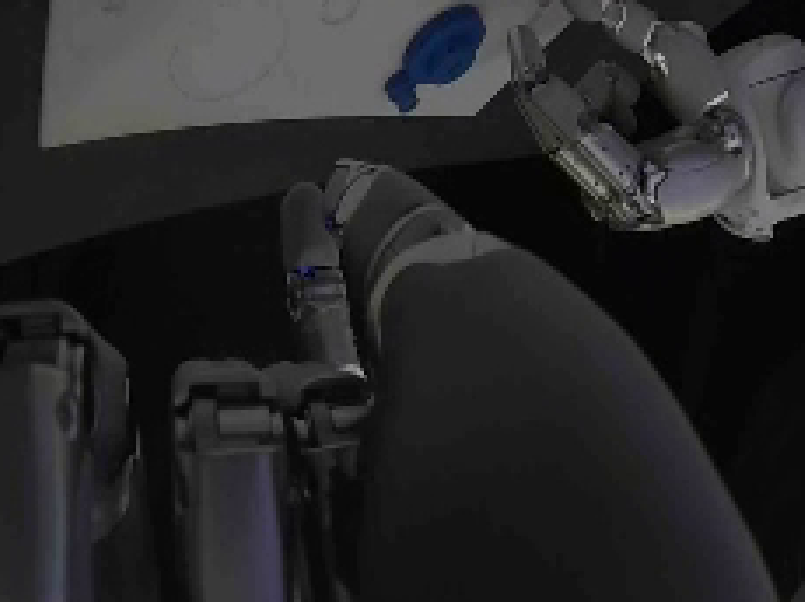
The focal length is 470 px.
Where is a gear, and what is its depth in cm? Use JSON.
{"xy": [442, 54], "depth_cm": 29.8}
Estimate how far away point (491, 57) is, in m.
0.378
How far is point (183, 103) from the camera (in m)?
0.227
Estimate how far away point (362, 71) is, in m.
0.299
